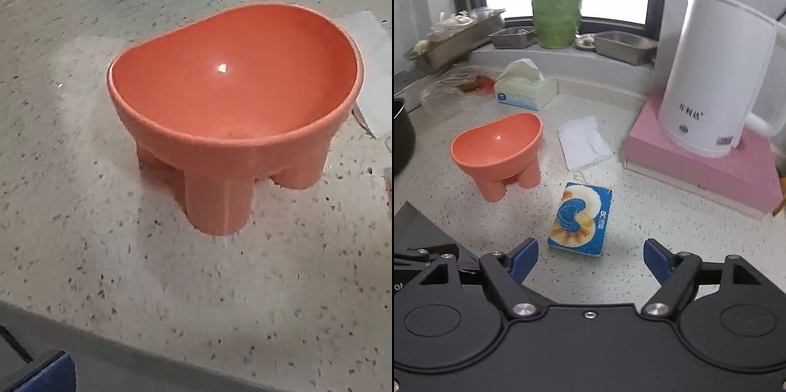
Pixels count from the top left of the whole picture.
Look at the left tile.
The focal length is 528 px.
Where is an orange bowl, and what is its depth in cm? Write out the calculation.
Location: (234, 81)
Opposite edges: (205, 18), (291, 189)
Apparent span = √((291 − 205)² + (189 − 18)²) = 191 px
Actual span ≈ 12.0 cm
Depth = focal length × actual span / apparent span = 528 × 12.0 / 191 = 33.2 cm
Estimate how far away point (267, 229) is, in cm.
31.3
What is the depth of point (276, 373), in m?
0.26
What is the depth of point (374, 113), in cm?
36.4
